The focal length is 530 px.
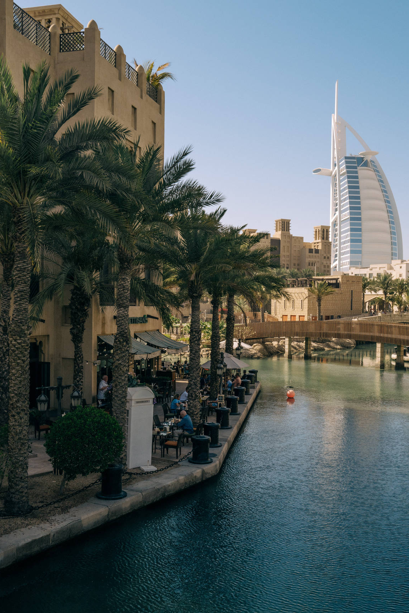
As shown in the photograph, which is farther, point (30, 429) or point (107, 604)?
point (30, 429)

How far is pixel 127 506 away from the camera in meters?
12.6

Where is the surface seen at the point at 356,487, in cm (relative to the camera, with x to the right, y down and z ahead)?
(454, 538, 1579)

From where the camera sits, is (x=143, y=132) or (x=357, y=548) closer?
(x=357, y=548)

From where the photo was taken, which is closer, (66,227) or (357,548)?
(357,548)

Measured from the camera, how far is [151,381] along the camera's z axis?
28.8 meters

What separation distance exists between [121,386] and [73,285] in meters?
7.28

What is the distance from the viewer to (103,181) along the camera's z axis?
11944 millimetres

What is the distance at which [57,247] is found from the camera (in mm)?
20467

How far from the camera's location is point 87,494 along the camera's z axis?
1309 cm

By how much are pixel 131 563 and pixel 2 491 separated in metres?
4.37

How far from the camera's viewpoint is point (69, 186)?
12.5m

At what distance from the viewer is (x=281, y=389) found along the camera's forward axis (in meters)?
36.9

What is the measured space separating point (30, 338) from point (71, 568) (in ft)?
45.0

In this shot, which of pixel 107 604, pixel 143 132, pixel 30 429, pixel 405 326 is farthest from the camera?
pixel 405 326

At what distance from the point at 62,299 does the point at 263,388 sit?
19870 mm

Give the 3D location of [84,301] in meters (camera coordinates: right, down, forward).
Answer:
(-4.88, -0.19, 21.40)

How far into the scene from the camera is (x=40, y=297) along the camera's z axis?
21.0m

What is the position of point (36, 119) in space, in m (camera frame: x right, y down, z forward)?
(-3.77, -4.20, 11.78)

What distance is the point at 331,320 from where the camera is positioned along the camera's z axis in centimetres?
5631

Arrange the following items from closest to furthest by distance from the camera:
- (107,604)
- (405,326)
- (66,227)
(107,604), (66,227), (405,326)

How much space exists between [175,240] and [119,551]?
1081 centimetres

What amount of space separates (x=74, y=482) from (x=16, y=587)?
472 cm
